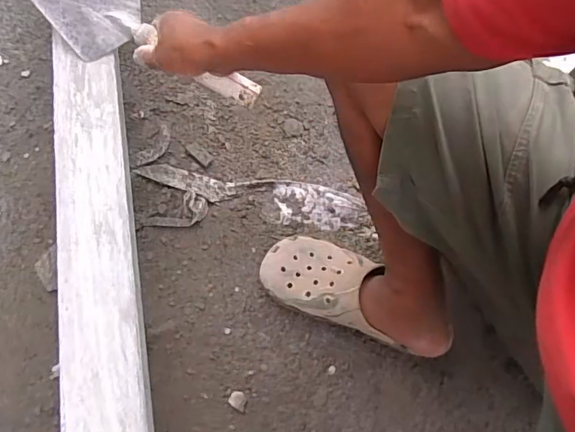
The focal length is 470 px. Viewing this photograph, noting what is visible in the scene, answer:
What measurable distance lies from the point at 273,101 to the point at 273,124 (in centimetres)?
4.6

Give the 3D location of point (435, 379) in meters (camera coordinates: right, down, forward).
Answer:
(0.211, 0.232, 0.710)

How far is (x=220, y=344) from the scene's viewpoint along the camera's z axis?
2.260ft

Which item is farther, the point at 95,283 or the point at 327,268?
the point at 327,268

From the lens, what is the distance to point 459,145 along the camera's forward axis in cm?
45.0

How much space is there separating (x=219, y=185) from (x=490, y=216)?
43.8 centimetres

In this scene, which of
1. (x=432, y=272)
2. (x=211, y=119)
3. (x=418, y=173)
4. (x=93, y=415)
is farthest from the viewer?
(x=211, y=119)

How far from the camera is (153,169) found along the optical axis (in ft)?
2.502

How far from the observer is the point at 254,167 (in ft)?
2.575

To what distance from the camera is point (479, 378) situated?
715 mm

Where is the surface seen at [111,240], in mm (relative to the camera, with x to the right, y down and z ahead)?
(-191, 25, 499)

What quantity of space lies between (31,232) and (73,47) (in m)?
0.294

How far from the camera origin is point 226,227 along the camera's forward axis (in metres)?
0.747

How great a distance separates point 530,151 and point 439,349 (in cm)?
32.6

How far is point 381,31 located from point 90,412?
422 mm

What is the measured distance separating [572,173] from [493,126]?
0.077 metres

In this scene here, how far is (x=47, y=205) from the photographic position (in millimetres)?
716

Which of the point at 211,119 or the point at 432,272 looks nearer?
the point at 432,272

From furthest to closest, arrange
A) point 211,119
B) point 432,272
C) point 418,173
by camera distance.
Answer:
point 211,119
point 432,272
point 418,173

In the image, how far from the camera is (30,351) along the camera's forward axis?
25.83 inches

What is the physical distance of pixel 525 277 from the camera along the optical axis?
452 mm

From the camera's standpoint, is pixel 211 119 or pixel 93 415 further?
pixel 211 119

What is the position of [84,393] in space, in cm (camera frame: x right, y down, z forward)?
(-19.3, 16.6, 45.4)
